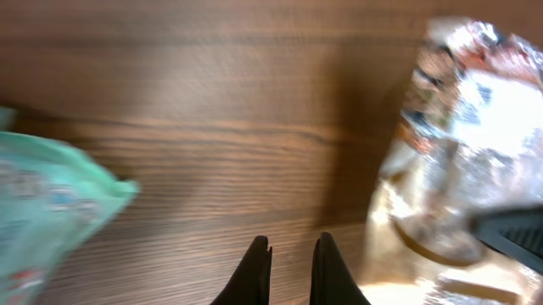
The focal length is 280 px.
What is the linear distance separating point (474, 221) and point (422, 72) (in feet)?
0.48

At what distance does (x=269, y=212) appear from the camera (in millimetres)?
225

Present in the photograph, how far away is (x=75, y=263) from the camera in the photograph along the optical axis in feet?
0.56

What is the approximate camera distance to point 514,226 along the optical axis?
180mm

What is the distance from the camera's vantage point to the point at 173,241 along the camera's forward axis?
19.6cm

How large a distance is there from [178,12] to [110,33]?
0.04m

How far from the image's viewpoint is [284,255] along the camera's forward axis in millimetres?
240

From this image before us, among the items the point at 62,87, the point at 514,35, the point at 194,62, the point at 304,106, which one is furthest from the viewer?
the point at 514,35

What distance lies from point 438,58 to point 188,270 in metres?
0.29

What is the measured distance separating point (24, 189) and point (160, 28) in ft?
0.37

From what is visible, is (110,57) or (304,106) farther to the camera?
(304,106)

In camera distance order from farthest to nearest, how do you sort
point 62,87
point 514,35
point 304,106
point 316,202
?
point 514,35 → point 316,202 → point 304,106 → point 62,87

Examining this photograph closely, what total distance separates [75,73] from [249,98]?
0.10m

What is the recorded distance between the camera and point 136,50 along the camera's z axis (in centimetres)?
16.4

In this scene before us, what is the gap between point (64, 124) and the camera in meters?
0.16

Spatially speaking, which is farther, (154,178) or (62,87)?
(154,178)

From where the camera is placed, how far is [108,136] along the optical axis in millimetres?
166

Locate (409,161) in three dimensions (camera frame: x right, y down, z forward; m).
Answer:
(0.134, 0.008, 0.268)

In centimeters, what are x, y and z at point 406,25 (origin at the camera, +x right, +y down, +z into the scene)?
(12.3, -11.7, 25.0)

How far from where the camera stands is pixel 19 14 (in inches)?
5.48

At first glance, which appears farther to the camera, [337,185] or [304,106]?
[337,185]

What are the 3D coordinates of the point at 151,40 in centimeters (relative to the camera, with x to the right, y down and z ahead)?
(-7.4, -6.9, 16.6)

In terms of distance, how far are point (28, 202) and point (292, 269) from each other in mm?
196
